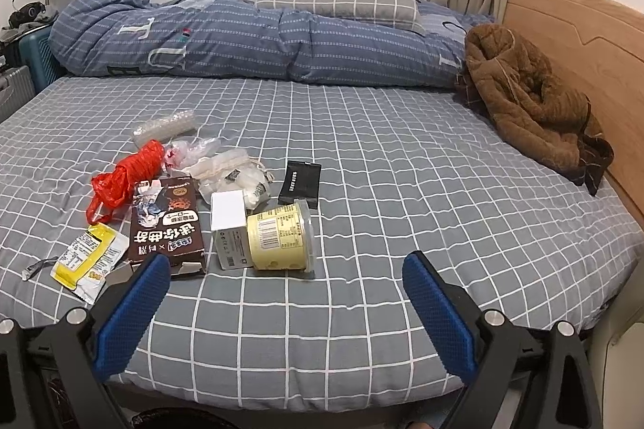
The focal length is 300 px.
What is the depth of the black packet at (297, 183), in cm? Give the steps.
Physical size ≈ 5.9 cm
Edges: (283, 182), (319, 186)
Size in pixels = √((319 - 283)² + (186 - 182)²) = 36 px
Distance = focal length × physical size / size in pixels = 300 × 5.9 / 36 = 49.2 cm
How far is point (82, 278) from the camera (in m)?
0.282
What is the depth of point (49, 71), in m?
0.887
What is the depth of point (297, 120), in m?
0.694
